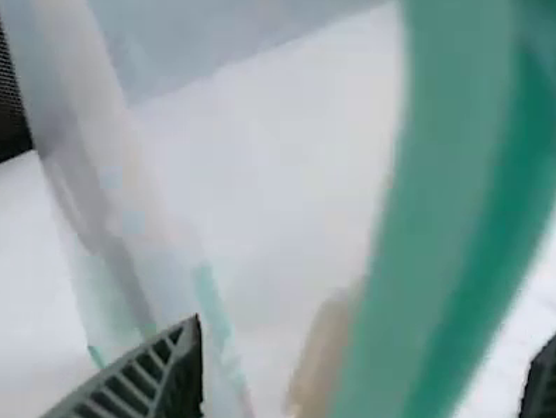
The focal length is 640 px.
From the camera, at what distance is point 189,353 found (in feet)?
0.372

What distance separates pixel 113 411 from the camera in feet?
0.304

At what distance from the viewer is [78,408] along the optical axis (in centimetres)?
9.2

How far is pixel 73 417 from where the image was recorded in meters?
0.090
